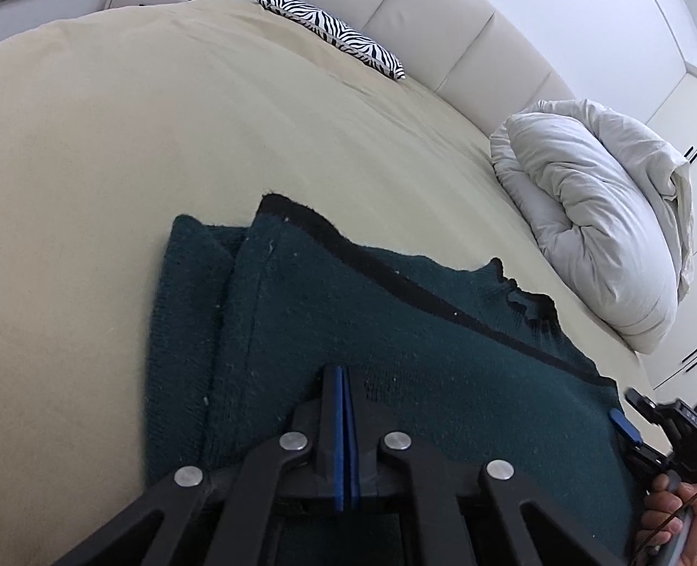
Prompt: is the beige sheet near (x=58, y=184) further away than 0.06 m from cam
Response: Yes.

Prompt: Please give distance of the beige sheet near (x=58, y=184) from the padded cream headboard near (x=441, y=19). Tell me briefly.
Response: Approximately 1.538 m.

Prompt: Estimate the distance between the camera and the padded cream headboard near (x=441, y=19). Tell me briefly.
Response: Roughly 1.056 m from the viewpoint.

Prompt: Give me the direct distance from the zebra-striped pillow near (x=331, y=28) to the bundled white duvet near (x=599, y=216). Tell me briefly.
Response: Around 0.953 m, point to point.

